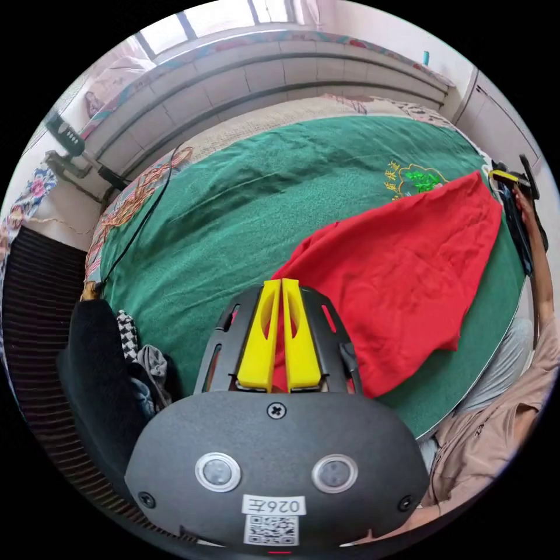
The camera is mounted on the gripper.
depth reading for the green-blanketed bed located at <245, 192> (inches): 12
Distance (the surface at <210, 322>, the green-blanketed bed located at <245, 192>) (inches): 10
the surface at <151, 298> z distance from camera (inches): 11
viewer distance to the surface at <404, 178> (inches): 11
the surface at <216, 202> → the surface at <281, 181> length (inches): 6
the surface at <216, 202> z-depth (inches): 12
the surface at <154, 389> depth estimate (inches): 7
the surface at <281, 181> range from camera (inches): 12
